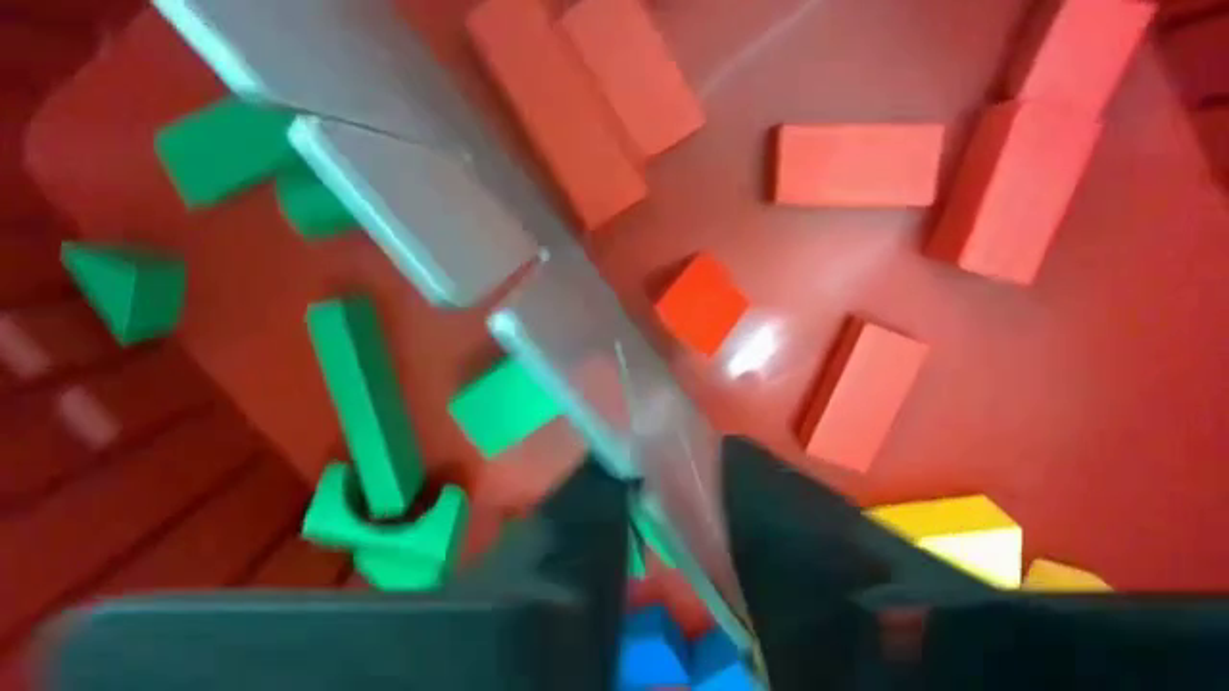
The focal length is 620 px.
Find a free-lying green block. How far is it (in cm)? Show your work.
Location: (223, 146)
Edges: (211, 106), (248, 184)
Size in pixels = sqrt((248 - 211)^2 + (184 - 106)^2) = 86 px
Real size: about 3.0 cm
Distance from the camera = focal length * real size / size in pixels = 620 * 3.0 / 86 = 21.6 cm
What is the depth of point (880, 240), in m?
0.249
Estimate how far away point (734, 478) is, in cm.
9.2
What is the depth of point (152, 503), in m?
0.224
